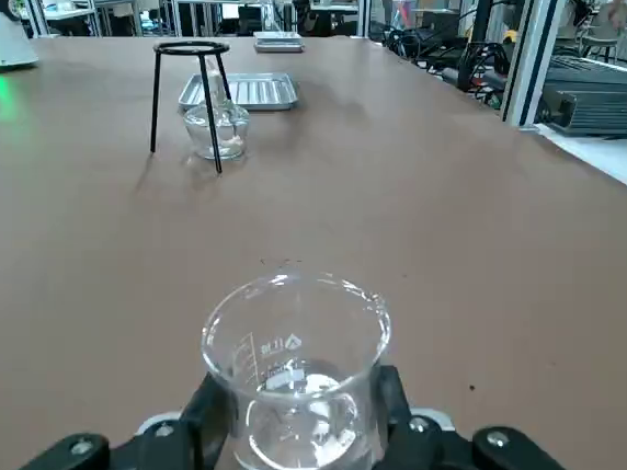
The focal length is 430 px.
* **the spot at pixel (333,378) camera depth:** 0.166 meters.
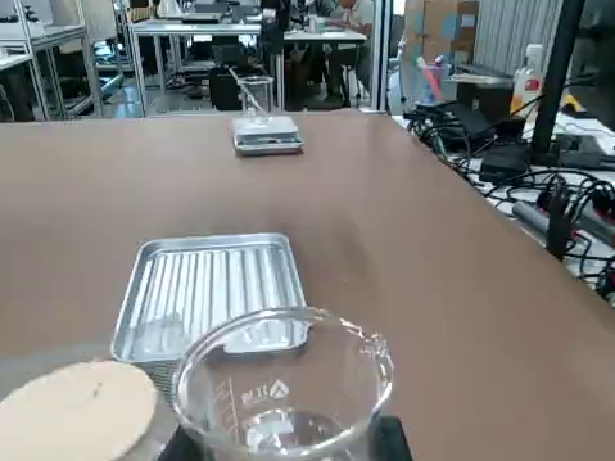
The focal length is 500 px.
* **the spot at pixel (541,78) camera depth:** 1.358 meters.
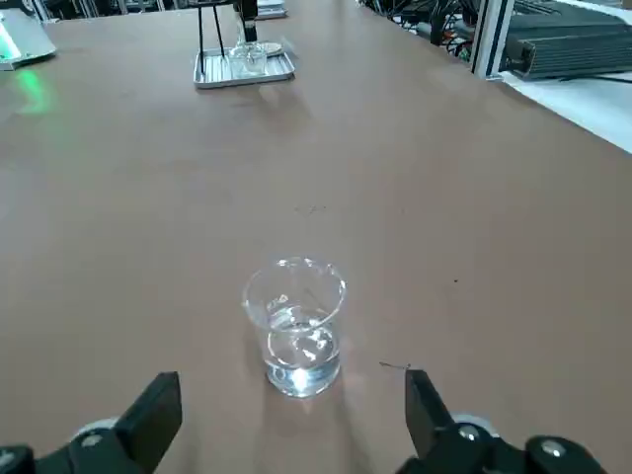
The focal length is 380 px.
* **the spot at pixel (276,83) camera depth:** 0.732 meters.
